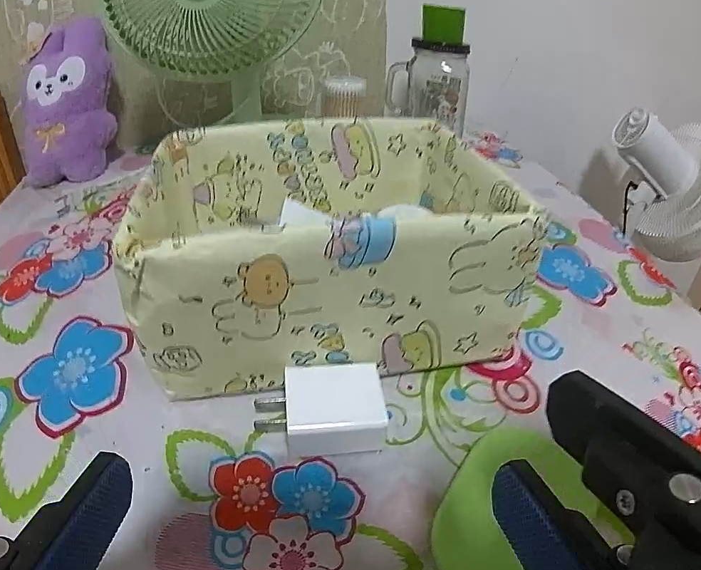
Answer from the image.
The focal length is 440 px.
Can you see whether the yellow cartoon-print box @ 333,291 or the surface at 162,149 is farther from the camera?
the surface at 162,149
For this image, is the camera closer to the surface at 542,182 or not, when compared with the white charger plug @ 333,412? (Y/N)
N
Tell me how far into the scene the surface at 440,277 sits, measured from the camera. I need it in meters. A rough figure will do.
0.19 meters
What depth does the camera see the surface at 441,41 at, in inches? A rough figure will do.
18 inches
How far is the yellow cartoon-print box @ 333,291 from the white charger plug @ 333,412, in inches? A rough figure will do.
2 inches
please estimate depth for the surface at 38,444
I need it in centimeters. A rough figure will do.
18 centimeters
